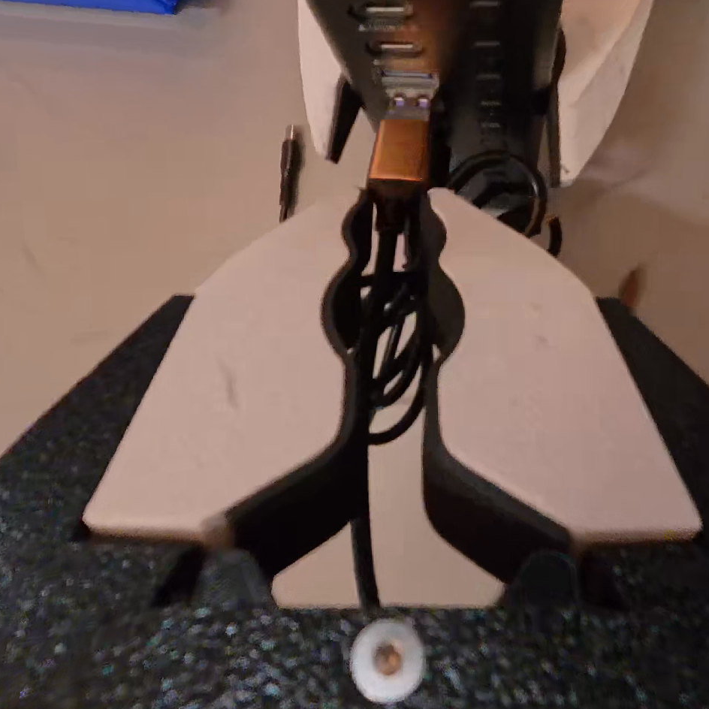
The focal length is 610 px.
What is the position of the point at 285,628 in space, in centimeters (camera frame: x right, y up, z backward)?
(-0.5, -2.2, -5.7)

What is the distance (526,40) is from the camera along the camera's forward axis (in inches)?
4.08

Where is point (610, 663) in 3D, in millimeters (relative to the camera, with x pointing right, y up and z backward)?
(21, -24, -53)

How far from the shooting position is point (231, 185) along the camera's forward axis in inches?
11.51

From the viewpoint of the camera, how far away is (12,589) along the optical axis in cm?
6.5

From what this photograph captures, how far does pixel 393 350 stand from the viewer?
137 mm

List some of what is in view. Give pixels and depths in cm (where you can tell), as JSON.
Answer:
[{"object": "beige table", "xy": [23, 188], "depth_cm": 32.5}, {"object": "black cable", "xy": [375, 321]}, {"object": "orange-brown plug", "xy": [401, 152], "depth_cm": 12.6}]

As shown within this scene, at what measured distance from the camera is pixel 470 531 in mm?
76

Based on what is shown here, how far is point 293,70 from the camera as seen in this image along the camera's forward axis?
0.28 metres

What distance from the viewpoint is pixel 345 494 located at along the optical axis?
80 millimetres

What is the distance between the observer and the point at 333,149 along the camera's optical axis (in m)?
0.16
